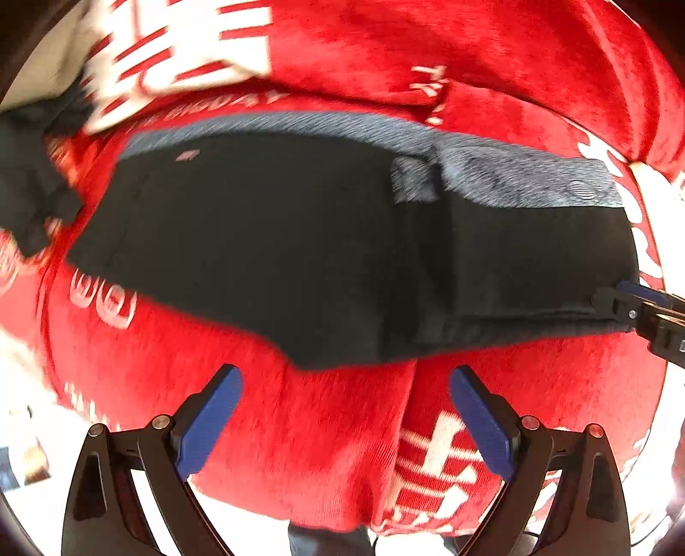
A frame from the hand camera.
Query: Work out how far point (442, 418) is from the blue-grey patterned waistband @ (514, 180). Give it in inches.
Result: 7.7 inches
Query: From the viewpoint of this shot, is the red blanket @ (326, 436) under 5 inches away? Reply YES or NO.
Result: NO
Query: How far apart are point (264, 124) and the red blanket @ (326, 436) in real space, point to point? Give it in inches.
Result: 10.4 inches
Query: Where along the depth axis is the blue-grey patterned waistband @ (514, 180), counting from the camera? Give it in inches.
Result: 6.6 inches
